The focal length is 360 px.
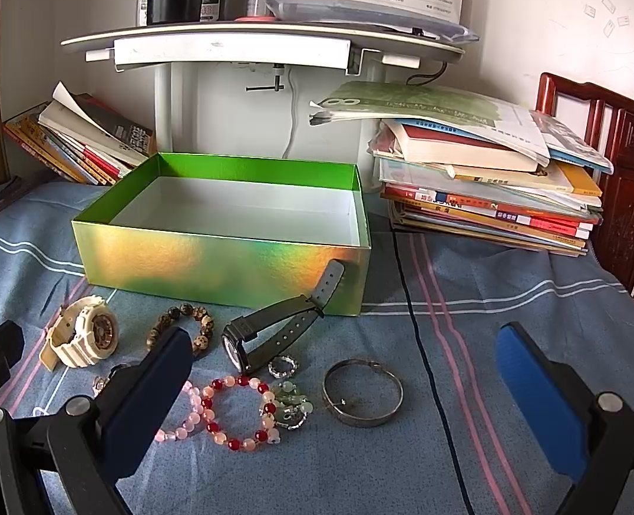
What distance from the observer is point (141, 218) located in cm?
40.3

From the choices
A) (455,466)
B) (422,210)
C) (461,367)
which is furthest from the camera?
(422,210)

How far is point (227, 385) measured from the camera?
0.805 feet

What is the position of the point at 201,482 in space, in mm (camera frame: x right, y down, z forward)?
(-71, 136, 181)

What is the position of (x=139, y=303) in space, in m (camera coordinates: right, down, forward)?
(-0.165, 0.045, 0.308)

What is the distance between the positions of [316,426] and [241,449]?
5.2 centimetres

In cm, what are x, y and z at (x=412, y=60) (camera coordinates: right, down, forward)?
(9.3, -19.5, 31.3)

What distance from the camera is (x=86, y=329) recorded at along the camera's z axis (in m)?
0.226

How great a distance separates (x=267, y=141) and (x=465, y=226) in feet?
1.241

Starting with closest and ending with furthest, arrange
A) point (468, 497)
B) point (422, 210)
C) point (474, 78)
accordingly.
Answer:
point (468, 497), point (422, 210), point (474, 78)

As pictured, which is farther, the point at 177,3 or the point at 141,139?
the point at 141,139

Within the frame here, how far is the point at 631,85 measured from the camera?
493 mm

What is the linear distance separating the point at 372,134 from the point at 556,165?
11.00 inches

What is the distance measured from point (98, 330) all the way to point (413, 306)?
27.7 cm

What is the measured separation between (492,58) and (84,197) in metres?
0.719

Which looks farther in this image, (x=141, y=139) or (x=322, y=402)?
(x=141, y=139)

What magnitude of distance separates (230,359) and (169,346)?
0.594 ft

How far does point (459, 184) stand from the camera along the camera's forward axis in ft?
1.284

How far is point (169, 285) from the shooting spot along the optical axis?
308mm

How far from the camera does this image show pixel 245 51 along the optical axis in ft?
0.943

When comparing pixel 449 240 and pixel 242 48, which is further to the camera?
pixel 449 240

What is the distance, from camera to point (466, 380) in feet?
0.838

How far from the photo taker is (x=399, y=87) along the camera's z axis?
0.445m
